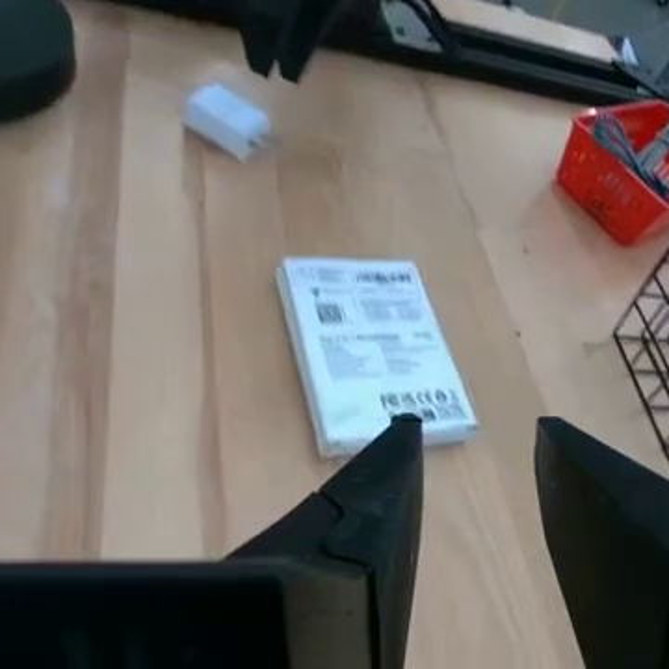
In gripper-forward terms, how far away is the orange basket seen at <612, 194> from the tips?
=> 398 millimetres
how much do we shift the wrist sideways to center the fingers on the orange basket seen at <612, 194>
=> right by 144 millimetres
